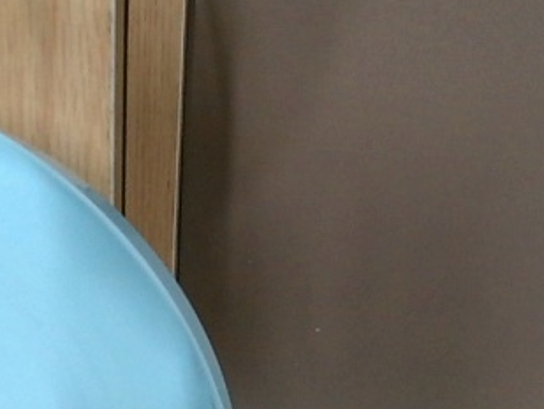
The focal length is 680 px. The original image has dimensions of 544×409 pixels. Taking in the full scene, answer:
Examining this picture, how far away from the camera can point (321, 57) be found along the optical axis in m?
0.333

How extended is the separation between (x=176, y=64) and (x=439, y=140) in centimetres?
13.5

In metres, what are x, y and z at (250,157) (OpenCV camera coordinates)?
(-0.011, -0.023, 0.349)

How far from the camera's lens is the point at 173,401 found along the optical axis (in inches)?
6.52

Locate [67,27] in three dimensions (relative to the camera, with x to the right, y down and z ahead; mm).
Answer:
(-52, -45, 175)

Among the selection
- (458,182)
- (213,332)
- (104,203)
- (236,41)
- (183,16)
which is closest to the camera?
(104,203)

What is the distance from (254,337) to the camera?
38.1 centimetres

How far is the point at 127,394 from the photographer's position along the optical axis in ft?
0.554

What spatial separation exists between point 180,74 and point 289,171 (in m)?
0.075

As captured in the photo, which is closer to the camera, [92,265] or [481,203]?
[92,265]

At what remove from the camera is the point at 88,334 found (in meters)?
0.167

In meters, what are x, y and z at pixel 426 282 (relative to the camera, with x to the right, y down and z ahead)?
(0.085, 0.043, 0.371)

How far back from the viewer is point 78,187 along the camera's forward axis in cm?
15.1

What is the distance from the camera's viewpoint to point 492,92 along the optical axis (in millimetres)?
338

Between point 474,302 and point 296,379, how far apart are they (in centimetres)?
11.0

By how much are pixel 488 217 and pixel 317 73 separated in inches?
4.66

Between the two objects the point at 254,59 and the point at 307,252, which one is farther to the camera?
the point at 307,252

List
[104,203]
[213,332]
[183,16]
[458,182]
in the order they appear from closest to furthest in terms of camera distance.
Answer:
[104,203] < [183,16] < [458,182] < [213,332]

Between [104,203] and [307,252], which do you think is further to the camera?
[307,252]

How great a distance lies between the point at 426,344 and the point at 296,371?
0.076 meters

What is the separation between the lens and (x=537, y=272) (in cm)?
36.9

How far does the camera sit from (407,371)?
38.9cm

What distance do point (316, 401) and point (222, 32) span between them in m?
0.214
